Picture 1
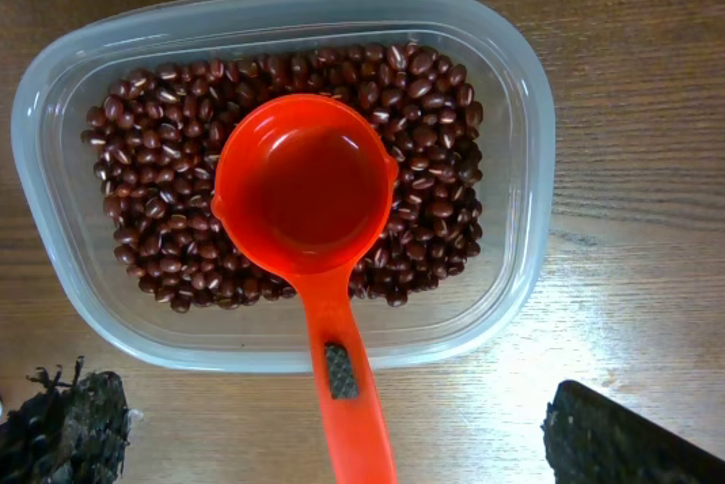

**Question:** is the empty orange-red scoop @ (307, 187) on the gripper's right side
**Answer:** No

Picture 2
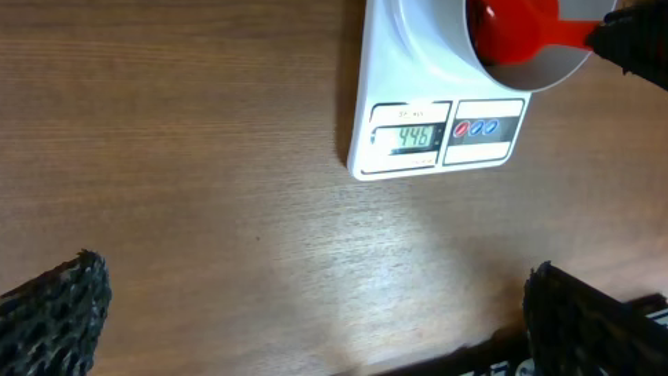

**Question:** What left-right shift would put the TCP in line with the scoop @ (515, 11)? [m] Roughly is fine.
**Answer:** Right by 0.10 m

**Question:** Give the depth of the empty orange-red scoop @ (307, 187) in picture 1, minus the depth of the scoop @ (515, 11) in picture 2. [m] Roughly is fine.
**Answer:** -0.09 m

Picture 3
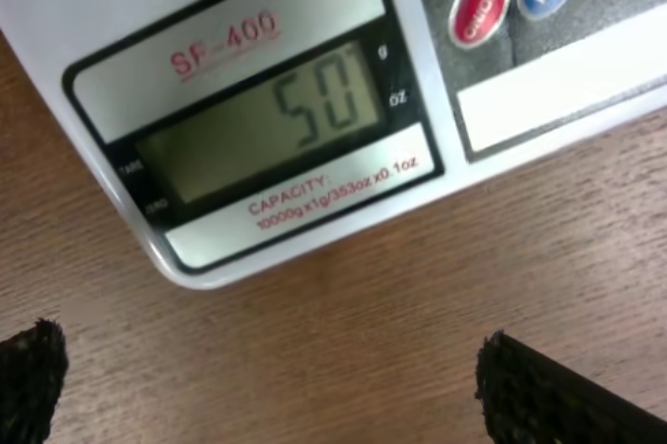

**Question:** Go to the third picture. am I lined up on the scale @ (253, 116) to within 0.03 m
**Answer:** No

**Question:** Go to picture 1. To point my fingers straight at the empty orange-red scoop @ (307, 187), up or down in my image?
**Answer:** Up

